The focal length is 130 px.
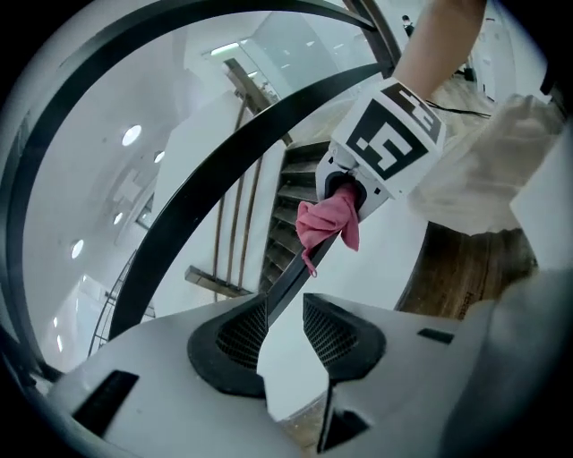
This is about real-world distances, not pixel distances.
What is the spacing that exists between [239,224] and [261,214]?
13.18 inches

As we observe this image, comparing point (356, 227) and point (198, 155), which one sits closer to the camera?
point (356, 227)

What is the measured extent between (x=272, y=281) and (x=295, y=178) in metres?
1.338

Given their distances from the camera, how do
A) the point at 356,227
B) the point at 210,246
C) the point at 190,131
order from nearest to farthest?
the point at 356,227 → the point at 190,131 → the point at 210,246

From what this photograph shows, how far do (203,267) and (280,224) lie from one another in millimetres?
1167

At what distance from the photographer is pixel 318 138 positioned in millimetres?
1295

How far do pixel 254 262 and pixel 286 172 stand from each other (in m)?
1.374

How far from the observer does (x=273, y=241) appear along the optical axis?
176.8 cm

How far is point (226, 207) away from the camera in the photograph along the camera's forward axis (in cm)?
152.6

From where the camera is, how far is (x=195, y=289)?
156.6cm

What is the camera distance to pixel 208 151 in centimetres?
121.7

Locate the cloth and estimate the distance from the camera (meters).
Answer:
[327,224], 0.197 meters

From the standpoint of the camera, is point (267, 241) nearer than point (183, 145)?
No

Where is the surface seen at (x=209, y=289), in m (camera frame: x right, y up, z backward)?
(-1.067, -0.829, -1.569)

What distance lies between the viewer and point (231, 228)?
164.4cm

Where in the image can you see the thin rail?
(282,277)

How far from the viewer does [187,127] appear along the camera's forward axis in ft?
3.303

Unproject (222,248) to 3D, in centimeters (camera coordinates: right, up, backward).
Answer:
(-87.7, -26.9, -165.0)

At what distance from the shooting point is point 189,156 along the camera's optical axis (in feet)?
3.694
